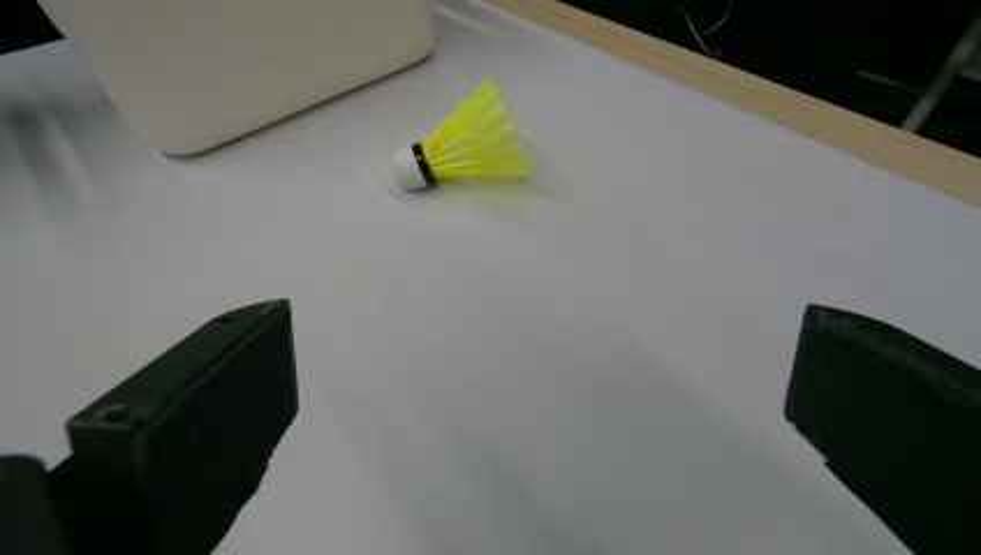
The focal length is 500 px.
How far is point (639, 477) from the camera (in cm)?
19.9
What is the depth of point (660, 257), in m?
0.28
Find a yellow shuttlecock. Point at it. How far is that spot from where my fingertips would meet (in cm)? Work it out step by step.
Where the fingertips would meet: at (529, 306), depth ≈ 11.2 cm
Yellow shuttlecock: at (470, 149), depth ≈ 29.6 cm
Forward = object depth - fingertip depth = 29.6 - 11.2 = 18.4 cm
Right of the fingertips ≈ -2.0 cm
Down from the fingertips ≈ -8.2 cm
Straight-line distance = sqrt(forward^2 + right^2 + down^2) = sqrt(18.4^2 + (-2.0)^2 + (-8.2)^2) = 20.2 cm
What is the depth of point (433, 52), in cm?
44.6
